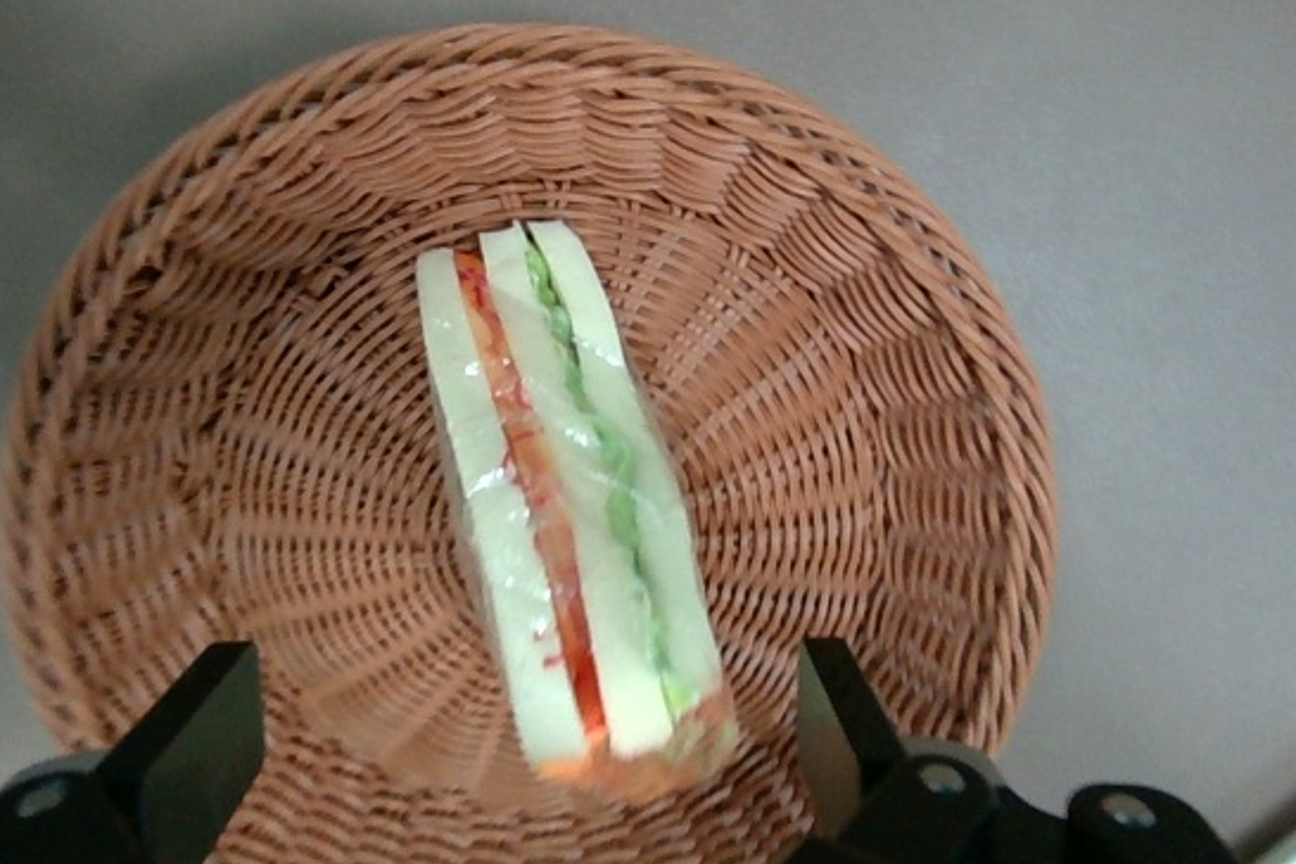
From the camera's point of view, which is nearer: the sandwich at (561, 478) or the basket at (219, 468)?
The sandwich.

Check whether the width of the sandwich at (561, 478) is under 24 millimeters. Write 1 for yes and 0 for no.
0

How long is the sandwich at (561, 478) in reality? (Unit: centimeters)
15.3 centimeters.

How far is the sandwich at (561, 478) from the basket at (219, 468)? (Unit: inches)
5.4 inches.

